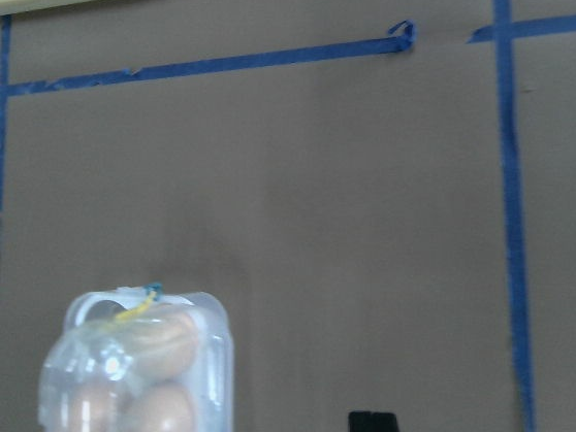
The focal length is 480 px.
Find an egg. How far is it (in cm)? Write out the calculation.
Position in the image: (163, 410)
Opposite edges: (129, 407), (193, 407)
Apparent size = 193 - 129 = 64 px
Physical size ≈ 3.5 cm
Distance = focal length · physical size / apparent size = 480 · 3.5 / 64 = 26.2 cm
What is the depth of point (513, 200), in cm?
27.6
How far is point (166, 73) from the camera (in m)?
0.352
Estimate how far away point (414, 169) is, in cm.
29.4
